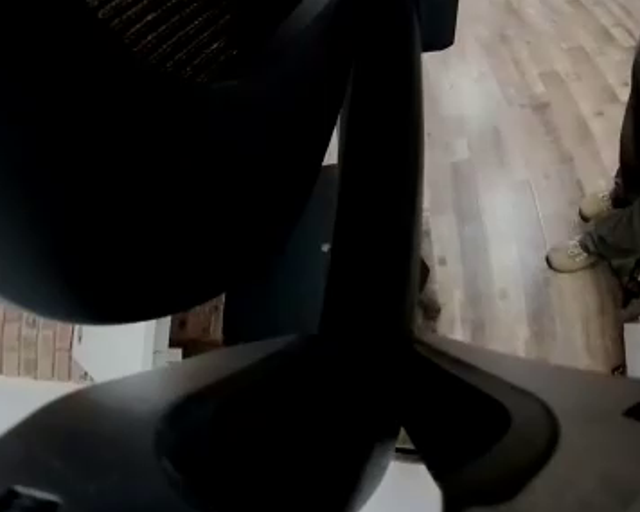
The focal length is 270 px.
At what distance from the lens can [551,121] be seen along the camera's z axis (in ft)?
2.606

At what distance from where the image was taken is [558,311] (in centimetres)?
73.0

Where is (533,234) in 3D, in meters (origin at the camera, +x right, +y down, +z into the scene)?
(0.767, -0.048, 0.810)

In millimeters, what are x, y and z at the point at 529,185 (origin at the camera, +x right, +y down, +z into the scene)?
(801, -240, 832)

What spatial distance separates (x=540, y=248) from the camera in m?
0.791

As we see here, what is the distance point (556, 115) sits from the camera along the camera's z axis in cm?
78.0

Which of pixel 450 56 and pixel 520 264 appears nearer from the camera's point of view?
pixel 520 264

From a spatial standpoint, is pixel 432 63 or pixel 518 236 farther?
pixel 432 63

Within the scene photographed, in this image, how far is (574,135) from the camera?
2.413 ft

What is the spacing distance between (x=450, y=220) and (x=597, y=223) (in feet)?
1.848

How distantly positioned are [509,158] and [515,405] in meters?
1.173

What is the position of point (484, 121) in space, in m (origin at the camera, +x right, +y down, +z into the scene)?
(0.727, -0.578, 0.960)

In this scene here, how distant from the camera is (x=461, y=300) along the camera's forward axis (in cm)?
92.5

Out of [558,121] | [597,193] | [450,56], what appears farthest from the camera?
[450,56]

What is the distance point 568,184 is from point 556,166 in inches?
3.50

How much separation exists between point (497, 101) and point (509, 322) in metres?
0.958

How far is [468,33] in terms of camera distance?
1048 millimetres

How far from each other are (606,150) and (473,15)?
3.730 feet

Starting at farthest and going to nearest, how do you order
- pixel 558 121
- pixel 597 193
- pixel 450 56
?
pixel 450 56, pixel 558 121, pixel 597 193

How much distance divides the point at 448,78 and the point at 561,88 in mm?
563

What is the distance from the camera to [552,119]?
0.789 m

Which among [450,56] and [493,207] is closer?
[493,207]

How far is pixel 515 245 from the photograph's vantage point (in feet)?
2.766
